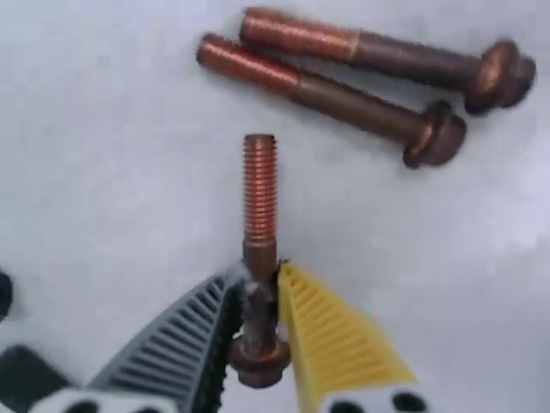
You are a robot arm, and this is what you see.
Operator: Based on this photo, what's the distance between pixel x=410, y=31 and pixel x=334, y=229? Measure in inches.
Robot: 2.5 in
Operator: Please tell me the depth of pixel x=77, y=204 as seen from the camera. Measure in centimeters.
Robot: 12.9 cm
